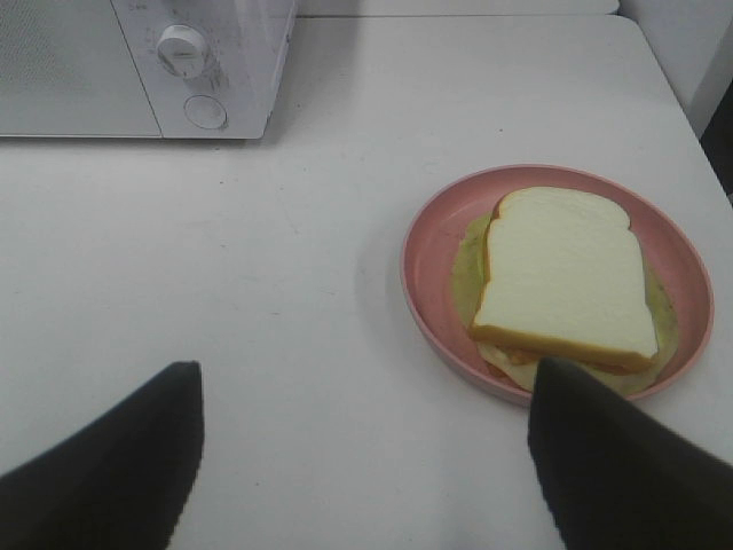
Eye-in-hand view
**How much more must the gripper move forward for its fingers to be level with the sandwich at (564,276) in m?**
0.234 meters.

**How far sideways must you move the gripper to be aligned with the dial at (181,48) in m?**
0.132 meters to the left.

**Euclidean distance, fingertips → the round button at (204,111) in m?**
0.432 meters.

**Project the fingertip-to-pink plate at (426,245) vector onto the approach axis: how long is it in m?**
0.312 meters.

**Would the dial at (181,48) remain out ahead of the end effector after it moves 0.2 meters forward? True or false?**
True.

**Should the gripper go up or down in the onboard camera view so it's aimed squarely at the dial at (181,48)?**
Up.

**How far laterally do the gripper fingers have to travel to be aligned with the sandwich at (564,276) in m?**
0.132 meters to the right.

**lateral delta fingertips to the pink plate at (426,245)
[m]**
0.053 meters to the right.

